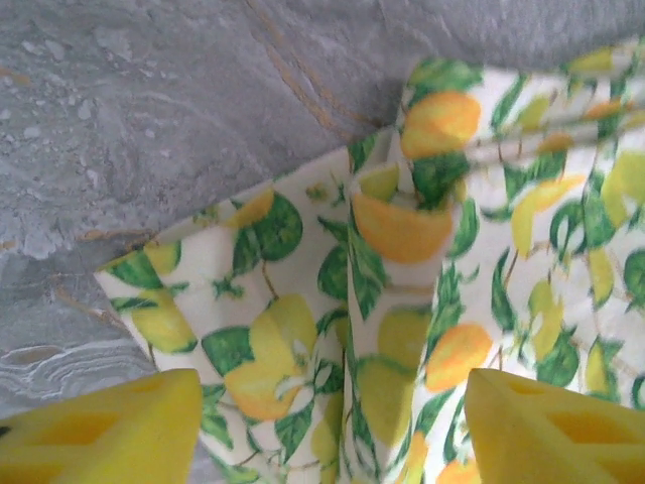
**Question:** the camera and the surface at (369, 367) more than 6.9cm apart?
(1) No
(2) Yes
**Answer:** (2)

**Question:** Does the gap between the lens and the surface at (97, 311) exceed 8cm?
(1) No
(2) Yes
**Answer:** (2)

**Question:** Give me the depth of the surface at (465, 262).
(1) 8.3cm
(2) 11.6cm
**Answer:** (2)

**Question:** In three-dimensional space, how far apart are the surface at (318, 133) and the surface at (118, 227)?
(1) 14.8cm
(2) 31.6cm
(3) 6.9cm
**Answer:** (3)

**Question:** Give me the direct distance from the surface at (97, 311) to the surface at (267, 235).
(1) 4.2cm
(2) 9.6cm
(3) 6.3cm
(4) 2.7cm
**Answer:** (3)

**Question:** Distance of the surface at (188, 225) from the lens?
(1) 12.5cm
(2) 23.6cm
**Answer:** (1)

